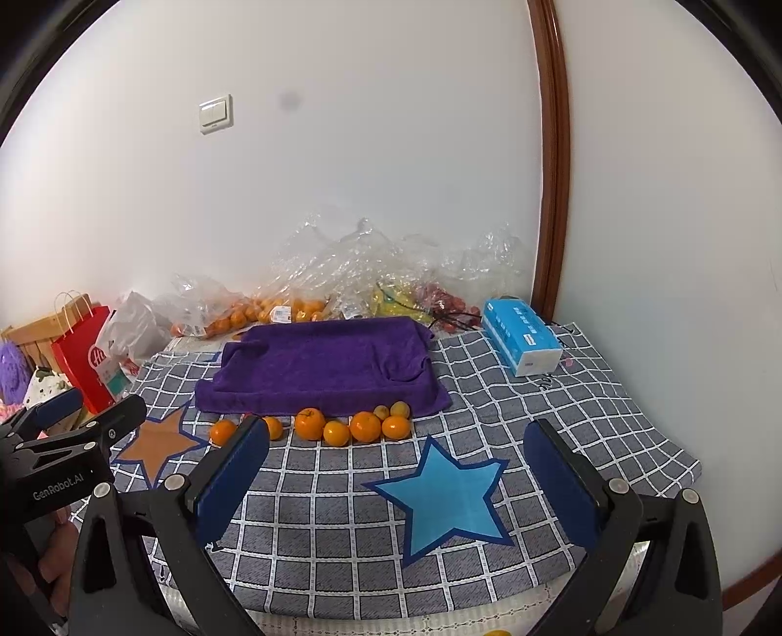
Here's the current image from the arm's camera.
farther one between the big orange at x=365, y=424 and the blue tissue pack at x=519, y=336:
the blue tissue pack
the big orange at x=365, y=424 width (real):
40mm
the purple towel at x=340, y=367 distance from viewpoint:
505mm
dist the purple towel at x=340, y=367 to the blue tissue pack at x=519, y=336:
301mm
